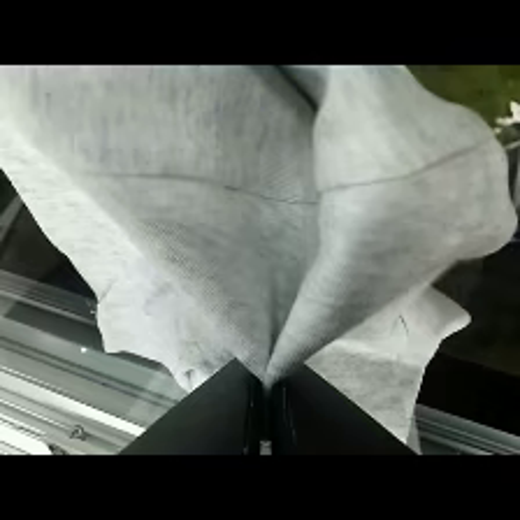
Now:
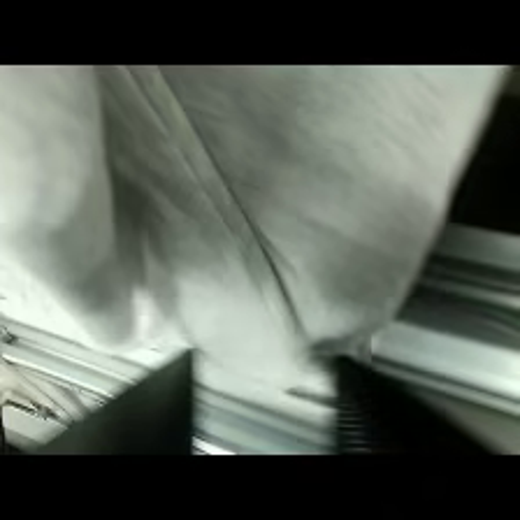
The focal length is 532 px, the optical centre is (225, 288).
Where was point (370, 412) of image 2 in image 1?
on the gripper
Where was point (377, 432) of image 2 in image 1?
on the gripper
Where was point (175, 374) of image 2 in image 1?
on the gripper
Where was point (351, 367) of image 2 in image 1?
on the gripper
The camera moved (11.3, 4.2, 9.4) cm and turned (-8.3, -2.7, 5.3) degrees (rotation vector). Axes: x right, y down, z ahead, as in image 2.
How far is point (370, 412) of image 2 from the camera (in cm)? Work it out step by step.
Same point in image 1: it moves with the camera, so can't triangulate
Depth ≈ 13.3 cm
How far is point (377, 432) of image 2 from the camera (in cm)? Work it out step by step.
Same point in image 1: it moves with the camera, so can't triangulate
Depth ≈ 12.8 cm
